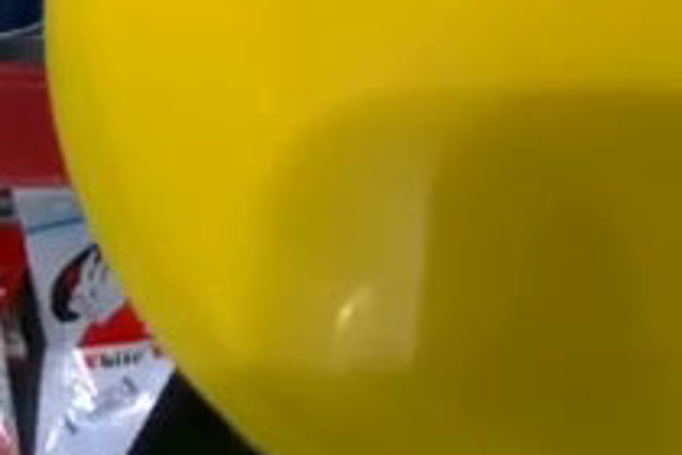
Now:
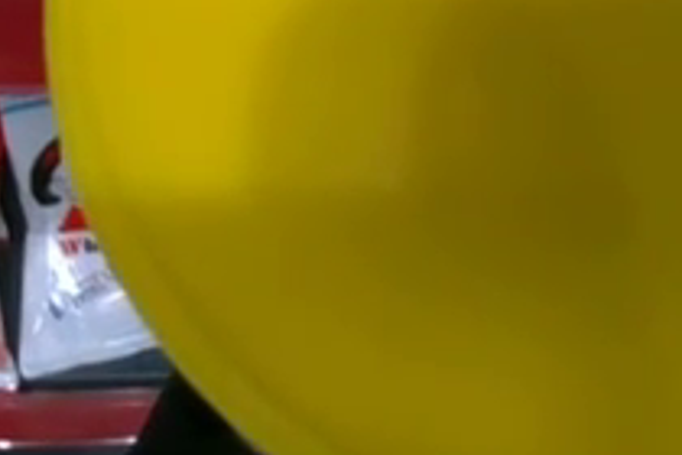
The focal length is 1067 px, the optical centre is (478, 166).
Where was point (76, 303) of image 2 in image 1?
[90, 419]
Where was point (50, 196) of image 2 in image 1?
[69, 313]
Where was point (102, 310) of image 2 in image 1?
[115, 424]
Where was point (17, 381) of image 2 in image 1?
out of view
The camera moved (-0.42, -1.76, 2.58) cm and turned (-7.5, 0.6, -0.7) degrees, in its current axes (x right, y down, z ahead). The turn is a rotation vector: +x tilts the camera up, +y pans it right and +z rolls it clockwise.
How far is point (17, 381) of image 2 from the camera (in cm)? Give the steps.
In image 1: out of view, so can't triangulate
Estimated depth ≈ 64.6 cm
